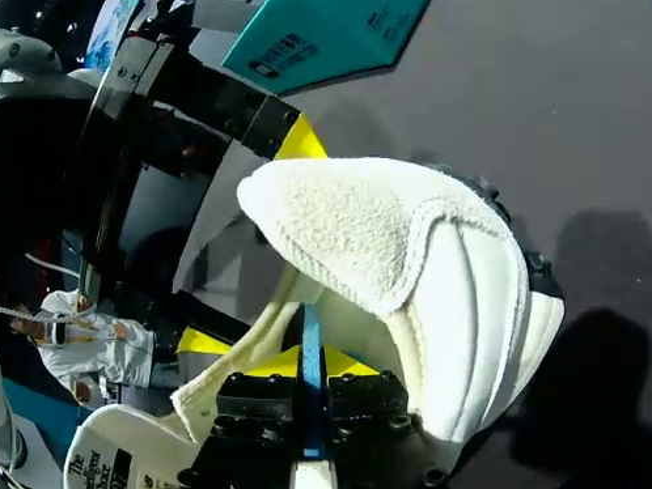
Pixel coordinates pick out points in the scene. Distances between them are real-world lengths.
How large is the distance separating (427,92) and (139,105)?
0.209 meters

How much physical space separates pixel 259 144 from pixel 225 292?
0.342 m

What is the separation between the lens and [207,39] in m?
1.759

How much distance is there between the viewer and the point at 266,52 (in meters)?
0.326

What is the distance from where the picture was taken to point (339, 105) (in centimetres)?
30.1

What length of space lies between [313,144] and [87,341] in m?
1.592

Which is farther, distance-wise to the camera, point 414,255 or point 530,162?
point 530,162

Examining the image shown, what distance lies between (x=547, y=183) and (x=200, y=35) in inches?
105.23

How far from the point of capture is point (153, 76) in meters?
0.068

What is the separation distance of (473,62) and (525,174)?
11.5 centimetres

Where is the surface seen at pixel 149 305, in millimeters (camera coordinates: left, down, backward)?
(87, 30, -116)

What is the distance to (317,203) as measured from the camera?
2.48 inches

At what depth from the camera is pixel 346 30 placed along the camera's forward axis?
21.2cm

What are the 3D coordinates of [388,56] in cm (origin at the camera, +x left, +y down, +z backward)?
(-6.6, -19.3, -23.4)

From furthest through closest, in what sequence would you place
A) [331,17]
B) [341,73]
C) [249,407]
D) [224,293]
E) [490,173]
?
1. [224,293]
2. [341,73]
3. [331,17]
4. [490,173]
5. [249,407]

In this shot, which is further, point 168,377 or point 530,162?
point 168,377

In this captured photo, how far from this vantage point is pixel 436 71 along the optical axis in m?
0.192

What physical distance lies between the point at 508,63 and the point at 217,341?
25.9cm

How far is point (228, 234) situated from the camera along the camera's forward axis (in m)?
0.463

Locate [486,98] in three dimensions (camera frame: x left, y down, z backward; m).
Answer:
(-0.112, -0.100, -0.149)

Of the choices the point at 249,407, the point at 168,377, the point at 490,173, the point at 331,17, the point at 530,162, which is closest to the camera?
the point at 249,407

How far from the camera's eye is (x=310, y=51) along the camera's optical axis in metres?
0.279

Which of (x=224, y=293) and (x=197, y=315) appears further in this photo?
(x=224, y=293)
